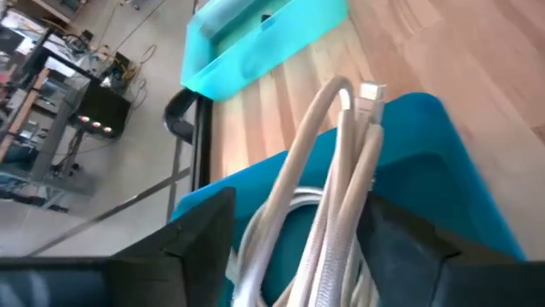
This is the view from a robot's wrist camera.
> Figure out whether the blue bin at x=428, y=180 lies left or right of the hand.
right
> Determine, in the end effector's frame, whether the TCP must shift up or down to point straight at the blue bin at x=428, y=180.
down
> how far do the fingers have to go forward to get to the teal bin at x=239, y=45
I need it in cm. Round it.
29 cm
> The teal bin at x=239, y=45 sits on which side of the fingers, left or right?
left
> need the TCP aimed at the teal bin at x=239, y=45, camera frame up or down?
up
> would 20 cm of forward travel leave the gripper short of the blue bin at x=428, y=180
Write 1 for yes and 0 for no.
0
